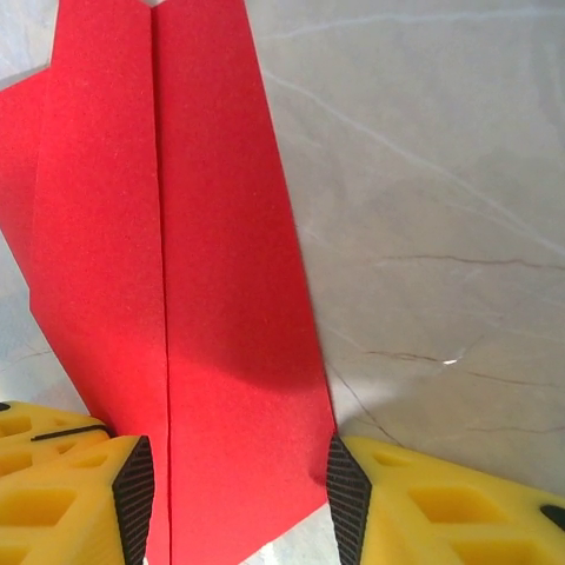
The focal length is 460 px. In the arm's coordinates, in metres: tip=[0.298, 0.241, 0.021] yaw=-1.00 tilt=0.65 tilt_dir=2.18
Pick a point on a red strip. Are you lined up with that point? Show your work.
Red strip: at (252, 423)
Spot straight below the gripper: (267, 429)
Error right in the picture ≈ -0.004 m
Error up in the picture ≈ -0.001 m
Picture right, in the arm's axes = (cos(yaw), sin(yaw)) = (cos(-1.00), sin(-1.00)) = (0.540, -0.841)
Picture up, in the arm's axes = (-sin(yaw), cos(yaw)) = (0.841, 0.540)
Move = error right * picture right + error up * picture up = -0.004 * (0.540, -0.841) + (-0.001) * (0.841, 0.540) = (-0.003, 0.003) m
New position = tip + move = (0.298, 0.241) + (-0.003, 0.003) = (0.295, 0.244) m
Distance to move = sqrt((-0.003)^2 + 0.003^2) = 0.004 m
Lined up (within 0.02 m)? 0.004 < 0.02, so yes
